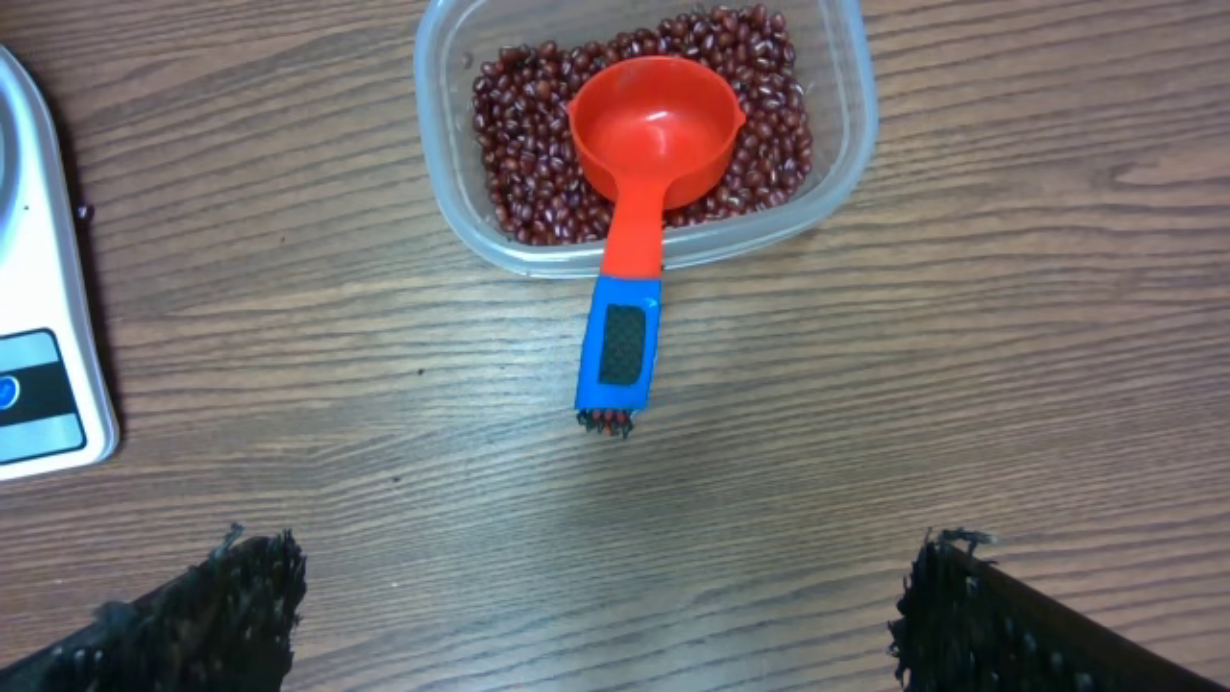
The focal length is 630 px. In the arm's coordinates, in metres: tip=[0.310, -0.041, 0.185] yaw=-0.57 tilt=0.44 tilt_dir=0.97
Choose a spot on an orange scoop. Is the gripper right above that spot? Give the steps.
Orange scoop: at (656, 114)
Spot straight below the gripper: (605, 421)
Gap right in the image ≈ 0.020 m
Gap up in the image ≈ 0.133 m
Image right, in the arm's axes = (cos(yaw), sin(yaw)) = (cos(-0.57), sin(-0.57)) = (0.842, -0.540)
Image up, in the arm's axes = (-sin(yaw), cos(yaw)) = (0.540, 0.842)
Move = gap right × image right + gap up × image up = 0.020 × (0.842, -0.540) + 0.133 × (0.540, 0.842) = (0.089, 0.101) m
New position = tip + move = (0.310, -0.041) + (0.089, 0.101) = (0.399, 0.060) m
Length of the move = √(0.089² + 0.101²) = 0.135 m
Lined up (within 0.02 m)? 0.135 ≥ 0.02, so no
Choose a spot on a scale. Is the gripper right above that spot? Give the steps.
Scale: at (58, 414)
Spot straight below the gripper: (605, 421)
Gap right in the image ≈ -0.245 m
Gap up in the image ≈ 0.002 m
Image right, in the arm's axes = (cos(yaw), sin(yaw)) = (cos(-0.57), sin(-0.57)) = (0.842, -0.540)
Image up, in the arm's axes = (-sin(yaw), cos(yaw)) = (0.540, 0.842)
Move = gap right × image right + gap up × image up = -0.245 × (0.842, -0.540) + 0.002 × (0.540, 0.842) = (-0.205, 0.134) m
New position = tip + move = (0.310, -0.041) + (-0.205, 0.134) = (0.105, 0.093) m
Length of the move = √((-0.205)² + 0.134²) = 0.245 m
Lined up (within 0.02 m)? 0.245 ≥ 0.02, so no
